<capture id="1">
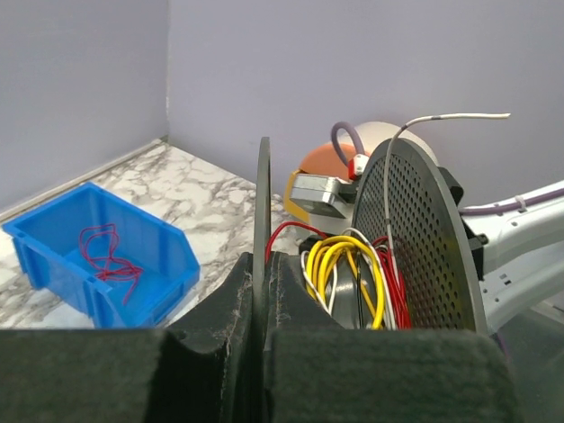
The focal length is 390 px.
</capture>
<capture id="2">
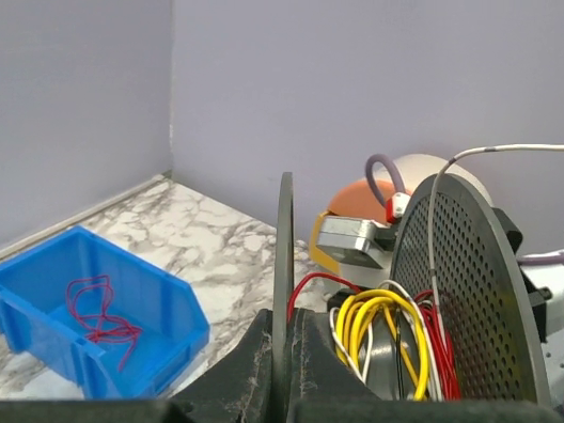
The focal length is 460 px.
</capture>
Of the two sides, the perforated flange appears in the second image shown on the right.
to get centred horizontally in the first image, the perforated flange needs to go left.
